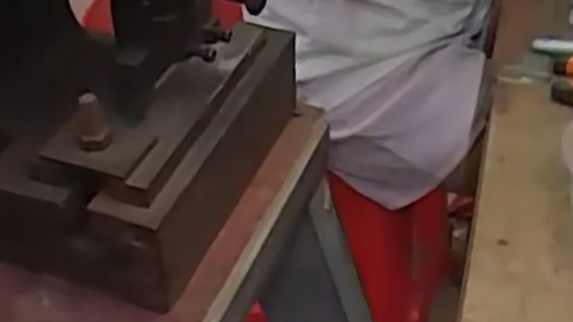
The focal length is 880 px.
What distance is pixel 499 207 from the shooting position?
0.59 m

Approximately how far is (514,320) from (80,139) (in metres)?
0.28

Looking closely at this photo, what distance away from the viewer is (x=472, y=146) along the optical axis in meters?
0.92

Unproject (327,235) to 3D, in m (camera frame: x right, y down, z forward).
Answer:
(0.038, 0.069, 0.820)

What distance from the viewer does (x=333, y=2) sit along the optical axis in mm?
920

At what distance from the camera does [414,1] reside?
0.97 metres

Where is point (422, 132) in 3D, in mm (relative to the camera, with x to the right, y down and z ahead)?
(148, -31, 949)

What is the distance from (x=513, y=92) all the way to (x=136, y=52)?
0.30 m

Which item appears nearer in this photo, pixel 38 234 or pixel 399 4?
pixel 38 234

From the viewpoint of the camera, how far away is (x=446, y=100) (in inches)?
36.93

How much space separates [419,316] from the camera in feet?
4.22

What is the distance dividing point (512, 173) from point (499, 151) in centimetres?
2.7

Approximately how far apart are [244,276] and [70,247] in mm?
121

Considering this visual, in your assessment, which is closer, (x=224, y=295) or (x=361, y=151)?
(x=224, y=295)

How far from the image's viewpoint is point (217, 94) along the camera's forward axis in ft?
2.02

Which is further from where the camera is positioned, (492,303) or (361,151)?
(361,151)

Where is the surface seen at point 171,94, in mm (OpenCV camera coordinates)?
(-78, -45, 608)

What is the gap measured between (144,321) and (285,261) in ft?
0.75

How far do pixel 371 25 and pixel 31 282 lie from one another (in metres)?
0.48

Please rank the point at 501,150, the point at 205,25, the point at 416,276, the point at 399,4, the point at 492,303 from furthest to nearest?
the point at 416,276 → the point at 399,4 → the point at 501,150 → the point at 205,25 → the point at 492,303

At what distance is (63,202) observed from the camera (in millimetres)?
545

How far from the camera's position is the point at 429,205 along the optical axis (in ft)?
3.98

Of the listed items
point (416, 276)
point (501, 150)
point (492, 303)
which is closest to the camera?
point (492, 303)
